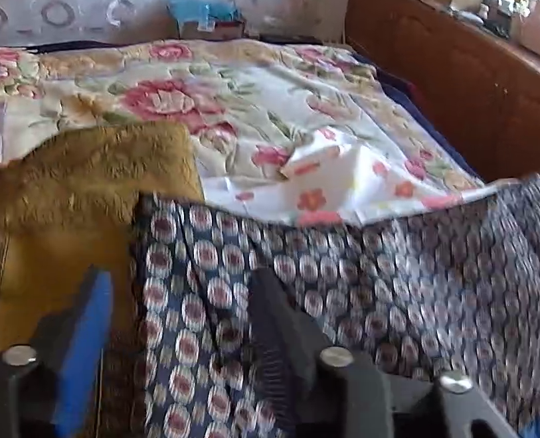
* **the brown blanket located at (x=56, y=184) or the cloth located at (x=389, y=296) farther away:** The cloth.
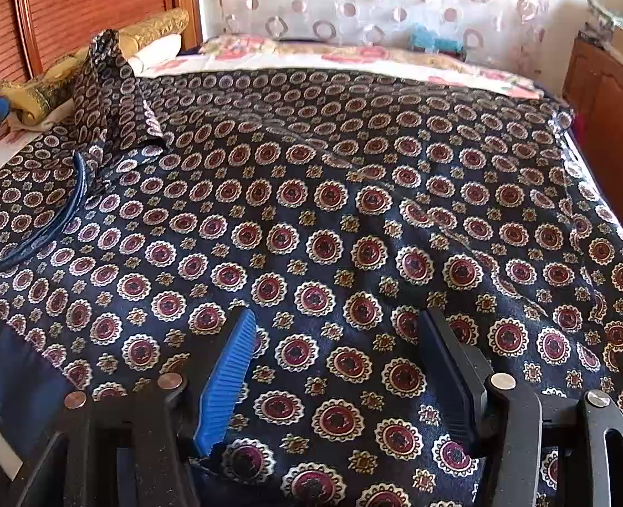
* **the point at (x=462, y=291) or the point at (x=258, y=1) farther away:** The point at (x=258, y=1).
